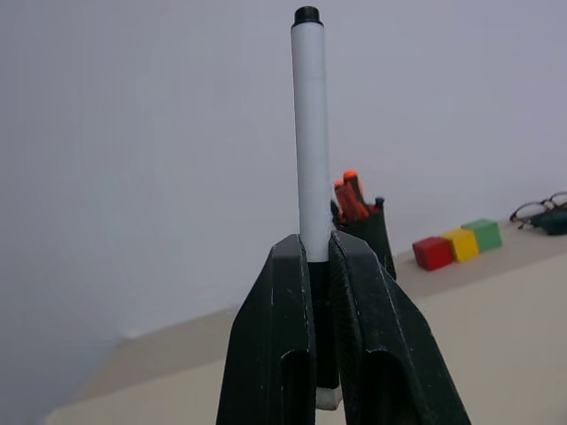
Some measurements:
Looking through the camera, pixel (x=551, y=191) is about 62.5 cm away.
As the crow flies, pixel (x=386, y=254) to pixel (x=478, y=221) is 16.4 cm.
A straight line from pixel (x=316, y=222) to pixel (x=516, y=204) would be 67.9 cm long.
